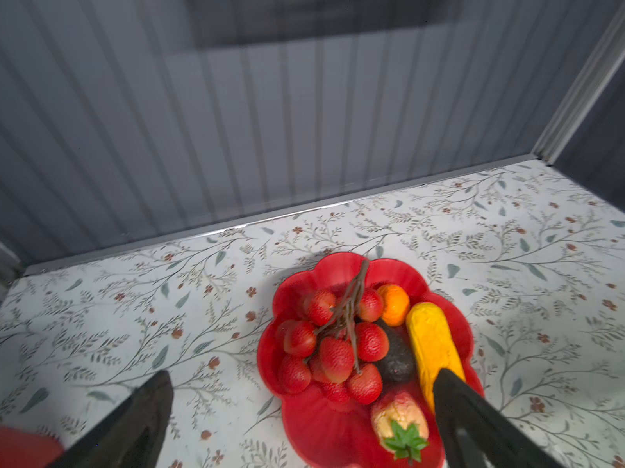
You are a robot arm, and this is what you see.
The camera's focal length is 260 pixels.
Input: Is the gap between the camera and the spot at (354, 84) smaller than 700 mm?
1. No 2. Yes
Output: 2.
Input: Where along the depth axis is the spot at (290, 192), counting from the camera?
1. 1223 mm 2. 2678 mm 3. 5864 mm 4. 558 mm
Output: 4.
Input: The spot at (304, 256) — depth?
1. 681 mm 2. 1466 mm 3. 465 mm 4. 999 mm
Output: 3.
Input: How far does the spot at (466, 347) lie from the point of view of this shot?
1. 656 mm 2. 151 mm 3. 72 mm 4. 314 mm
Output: 4.
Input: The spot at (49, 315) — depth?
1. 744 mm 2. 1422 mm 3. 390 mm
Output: 3.
